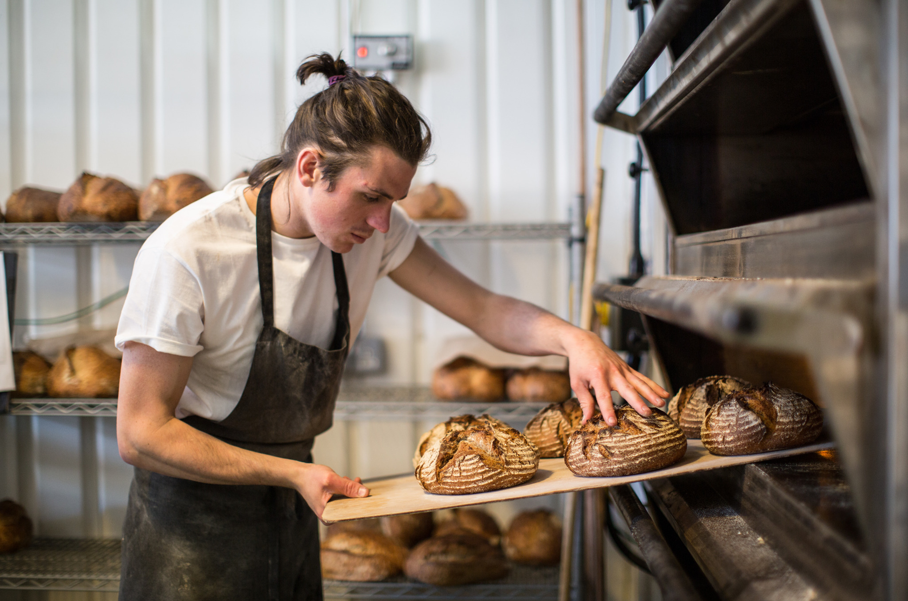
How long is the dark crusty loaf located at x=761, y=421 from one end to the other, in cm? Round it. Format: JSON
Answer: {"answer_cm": 20}
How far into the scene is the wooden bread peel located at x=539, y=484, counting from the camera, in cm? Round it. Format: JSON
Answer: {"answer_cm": 130}
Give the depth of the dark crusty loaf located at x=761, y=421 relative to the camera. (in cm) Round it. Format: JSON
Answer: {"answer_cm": 126}
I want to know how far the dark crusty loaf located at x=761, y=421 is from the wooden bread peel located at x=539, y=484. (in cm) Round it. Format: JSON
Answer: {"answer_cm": 37}
